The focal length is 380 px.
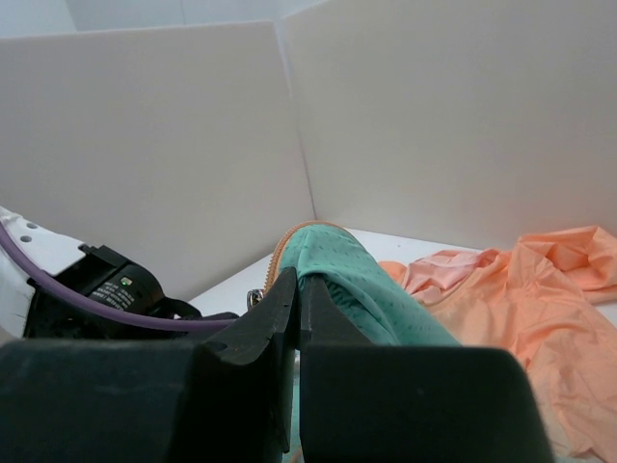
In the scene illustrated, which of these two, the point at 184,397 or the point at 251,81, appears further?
the point at 251,81

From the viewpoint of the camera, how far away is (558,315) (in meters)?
0.530

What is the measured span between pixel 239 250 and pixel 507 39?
0.694 m

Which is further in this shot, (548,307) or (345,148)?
(345,148)

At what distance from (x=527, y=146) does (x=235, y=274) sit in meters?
0.668

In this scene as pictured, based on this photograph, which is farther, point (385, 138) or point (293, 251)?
point (385, 138)

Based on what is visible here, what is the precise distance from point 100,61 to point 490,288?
764mm

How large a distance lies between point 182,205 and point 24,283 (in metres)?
0.565

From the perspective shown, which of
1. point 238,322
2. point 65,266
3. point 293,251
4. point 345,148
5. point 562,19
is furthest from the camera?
point 345,148

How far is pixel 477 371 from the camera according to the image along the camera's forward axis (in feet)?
0.104

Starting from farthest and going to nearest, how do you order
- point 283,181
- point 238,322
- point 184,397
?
point 283,181 > point 238,322 > point 184,397

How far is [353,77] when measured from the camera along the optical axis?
2.715ft

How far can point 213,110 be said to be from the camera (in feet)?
2.690

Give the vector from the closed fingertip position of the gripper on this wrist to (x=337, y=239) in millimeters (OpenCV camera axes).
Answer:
(16, -14, 27)

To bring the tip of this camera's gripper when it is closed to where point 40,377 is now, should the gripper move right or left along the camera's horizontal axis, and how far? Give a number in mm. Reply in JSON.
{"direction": "left", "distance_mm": 17}

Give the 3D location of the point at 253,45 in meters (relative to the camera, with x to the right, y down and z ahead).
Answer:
(-0.147, -0.421, 0.865)

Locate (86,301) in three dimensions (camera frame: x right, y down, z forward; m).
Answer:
(-0.153, 0.048, 0.248)

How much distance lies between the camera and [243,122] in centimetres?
88.0

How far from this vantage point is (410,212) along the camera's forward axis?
87.5 centimetres

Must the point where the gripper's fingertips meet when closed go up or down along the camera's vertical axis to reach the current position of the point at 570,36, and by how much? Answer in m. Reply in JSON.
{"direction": "up", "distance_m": 0.299}

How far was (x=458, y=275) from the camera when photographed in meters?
0.668

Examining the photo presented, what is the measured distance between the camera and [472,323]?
1.826 ft

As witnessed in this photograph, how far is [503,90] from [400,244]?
0.387 meters

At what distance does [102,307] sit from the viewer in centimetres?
25.1

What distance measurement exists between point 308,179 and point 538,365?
741 millimetres

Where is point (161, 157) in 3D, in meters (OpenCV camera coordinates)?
(-0.311, -0.142, 0.753)

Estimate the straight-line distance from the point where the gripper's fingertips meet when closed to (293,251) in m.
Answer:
0.019
